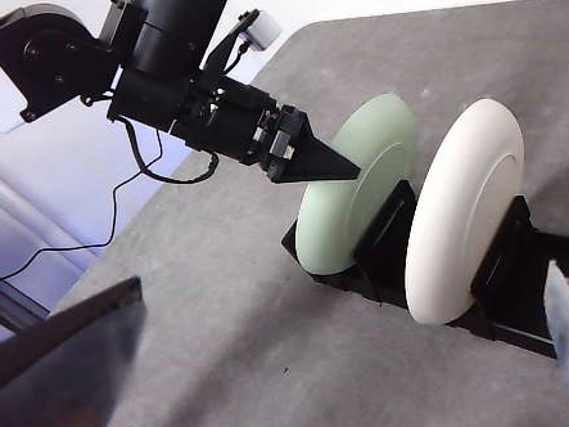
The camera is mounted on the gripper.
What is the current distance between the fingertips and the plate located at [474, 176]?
The fingertips are 27.6 cm from the plate located at [474, 176].

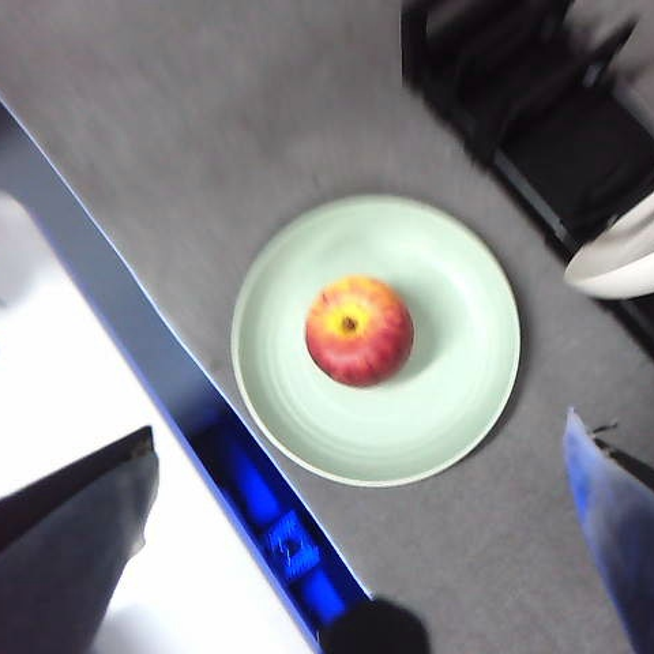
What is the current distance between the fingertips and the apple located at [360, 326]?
The fingertips are 25.4 cm from the apple located at [360, 326].

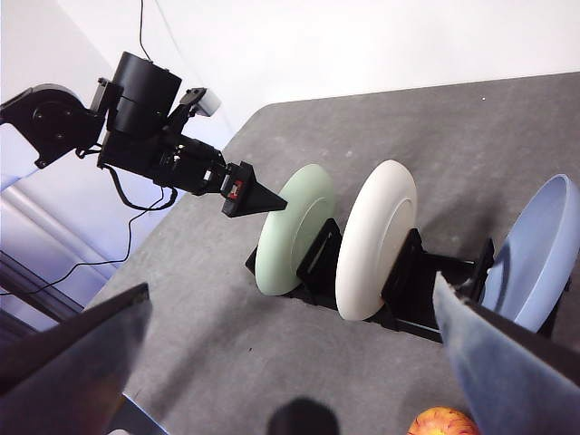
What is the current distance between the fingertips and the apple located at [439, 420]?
The fingertips are 32.3 cm from the apple located at [439, 420].

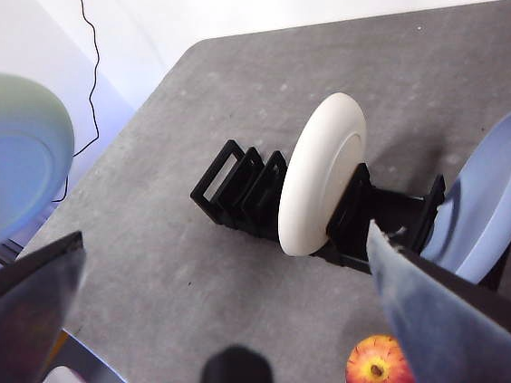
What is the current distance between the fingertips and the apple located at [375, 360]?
The fingertips are 32.1 cm from the apple located at [375, 360].

